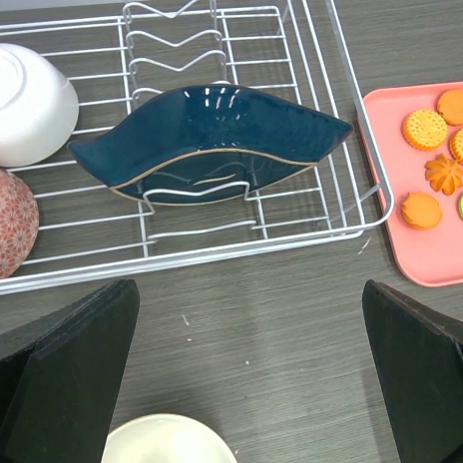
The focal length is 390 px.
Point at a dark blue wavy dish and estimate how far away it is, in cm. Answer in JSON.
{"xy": [196, 139], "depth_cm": 25.4}
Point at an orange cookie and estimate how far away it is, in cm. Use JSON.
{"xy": [424, 130], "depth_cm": 41.6}
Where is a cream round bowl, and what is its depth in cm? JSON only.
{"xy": [8, 102], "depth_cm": 30.9}
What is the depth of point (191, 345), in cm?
34.5
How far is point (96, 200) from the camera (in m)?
0.369
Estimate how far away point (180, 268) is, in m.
0.363
